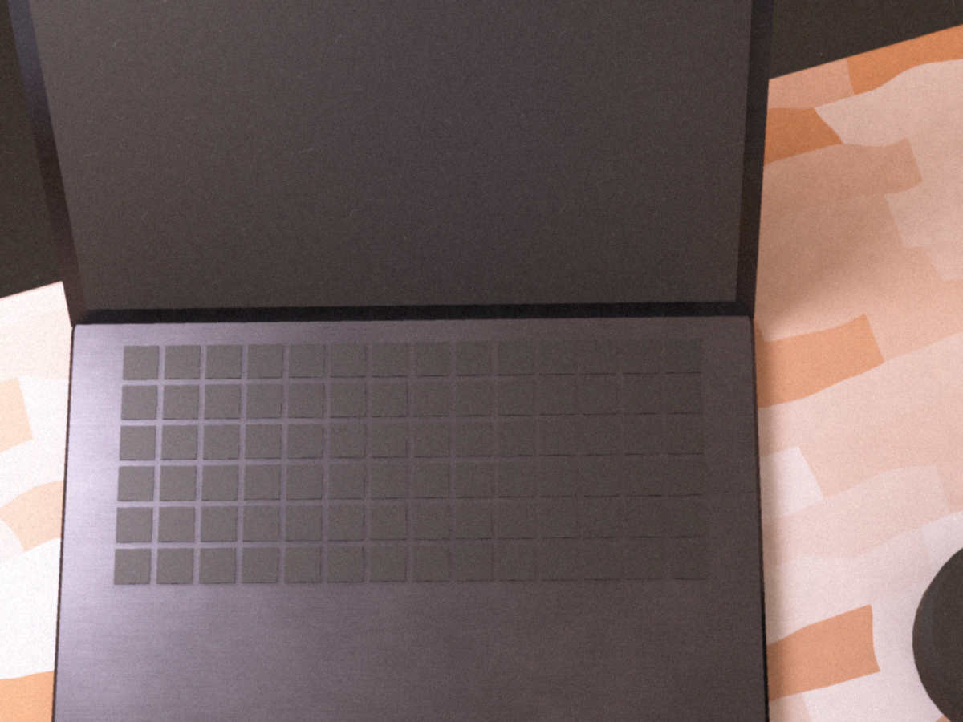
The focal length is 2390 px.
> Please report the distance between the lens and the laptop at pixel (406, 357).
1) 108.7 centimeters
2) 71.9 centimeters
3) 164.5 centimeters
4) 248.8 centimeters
1
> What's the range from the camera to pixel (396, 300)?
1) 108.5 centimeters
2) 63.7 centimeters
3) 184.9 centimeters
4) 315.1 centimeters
1
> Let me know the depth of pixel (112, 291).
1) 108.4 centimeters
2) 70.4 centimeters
1
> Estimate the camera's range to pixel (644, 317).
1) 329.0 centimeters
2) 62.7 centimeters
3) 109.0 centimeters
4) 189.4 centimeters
3
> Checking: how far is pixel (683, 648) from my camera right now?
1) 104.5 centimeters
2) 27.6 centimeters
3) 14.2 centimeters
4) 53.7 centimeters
1
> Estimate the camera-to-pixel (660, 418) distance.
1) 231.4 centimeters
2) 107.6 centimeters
2
